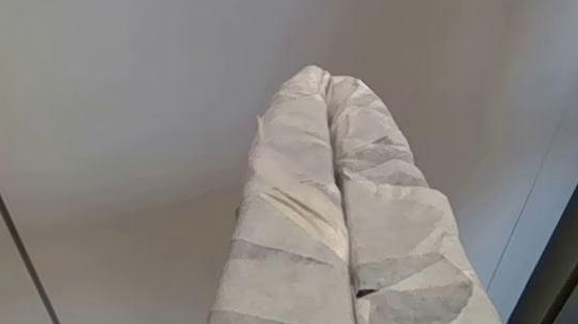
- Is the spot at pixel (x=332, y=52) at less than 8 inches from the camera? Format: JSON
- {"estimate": false}
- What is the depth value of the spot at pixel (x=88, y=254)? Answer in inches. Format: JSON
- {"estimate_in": 19.5}
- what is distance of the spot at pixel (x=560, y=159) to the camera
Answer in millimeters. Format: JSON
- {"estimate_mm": 665}
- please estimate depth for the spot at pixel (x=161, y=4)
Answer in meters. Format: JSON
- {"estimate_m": 0.368}
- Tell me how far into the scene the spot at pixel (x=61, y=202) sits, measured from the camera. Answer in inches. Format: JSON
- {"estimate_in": 17.6}
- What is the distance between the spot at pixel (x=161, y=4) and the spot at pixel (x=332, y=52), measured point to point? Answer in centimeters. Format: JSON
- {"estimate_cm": 12.4}
